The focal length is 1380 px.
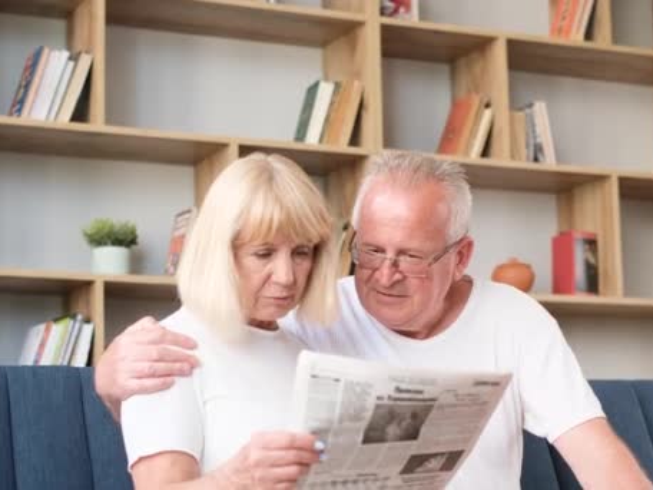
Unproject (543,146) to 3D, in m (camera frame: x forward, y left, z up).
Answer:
(4.24, -0.67, 0.30)

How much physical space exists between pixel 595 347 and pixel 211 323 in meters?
2.95

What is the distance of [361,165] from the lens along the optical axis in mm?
3919

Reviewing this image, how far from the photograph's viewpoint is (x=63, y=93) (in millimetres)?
3617

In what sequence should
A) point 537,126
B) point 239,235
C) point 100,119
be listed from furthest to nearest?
point 537,126 → point 100,119 → point 239,235

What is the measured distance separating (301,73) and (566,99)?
96cm

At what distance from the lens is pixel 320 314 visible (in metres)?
1.84

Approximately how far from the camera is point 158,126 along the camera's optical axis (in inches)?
156

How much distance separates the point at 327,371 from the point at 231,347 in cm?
29

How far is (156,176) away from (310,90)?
0.51 m

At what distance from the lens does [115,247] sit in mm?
3675

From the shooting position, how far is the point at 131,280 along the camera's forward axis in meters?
3.59

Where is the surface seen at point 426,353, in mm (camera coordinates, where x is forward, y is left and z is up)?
(2133, -153, -167)

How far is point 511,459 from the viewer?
2136mm

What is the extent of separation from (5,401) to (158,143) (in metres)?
1.76

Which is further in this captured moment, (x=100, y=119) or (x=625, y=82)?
(x=625, y=82)

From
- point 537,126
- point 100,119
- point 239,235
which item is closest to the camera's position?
point 239,235

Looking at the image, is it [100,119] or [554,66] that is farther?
[554,66]

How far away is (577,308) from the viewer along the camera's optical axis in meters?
4.27

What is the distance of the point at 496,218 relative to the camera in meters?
4.39

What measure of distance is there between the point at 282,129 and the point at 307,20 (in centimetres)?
35

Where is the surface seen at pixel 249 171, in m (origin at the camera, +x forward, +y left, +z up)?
(1.74, 0.10, 0.09)
